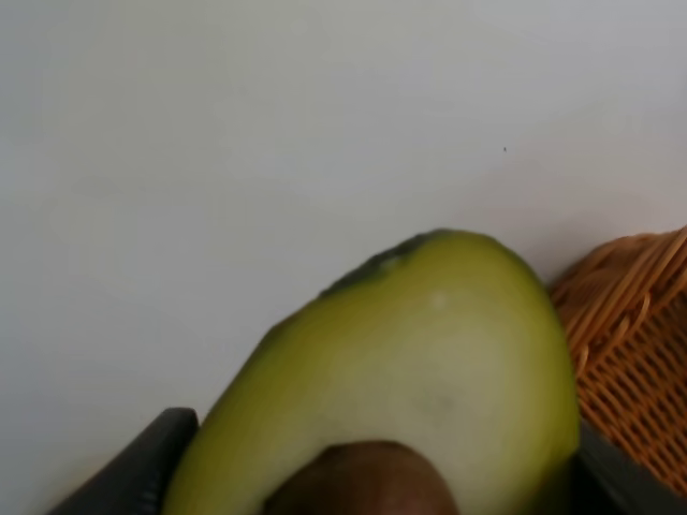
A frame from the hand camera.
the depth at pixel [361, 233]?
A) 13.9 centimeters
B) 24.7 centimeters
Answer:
B
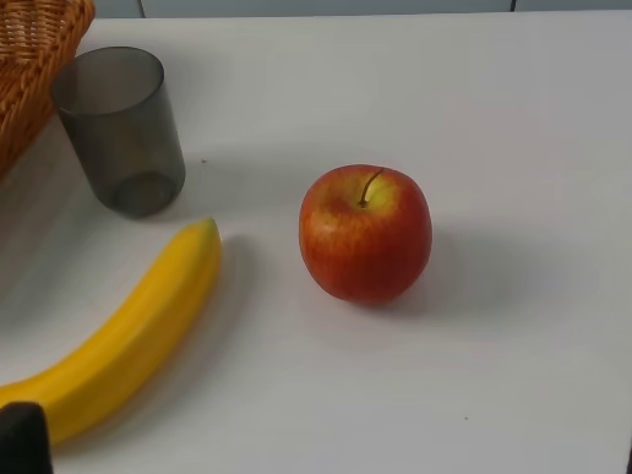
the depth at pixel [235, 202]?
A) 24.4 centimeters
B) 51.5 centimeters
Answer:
B
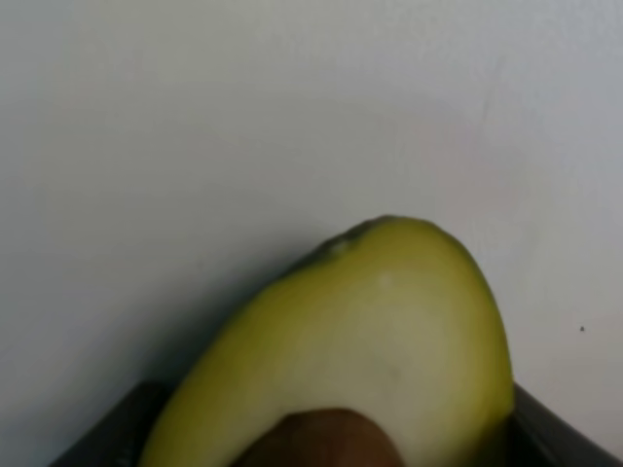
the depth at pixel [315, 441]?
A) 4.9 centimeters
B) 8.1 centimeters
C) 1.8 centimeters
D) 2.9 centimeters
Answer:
B
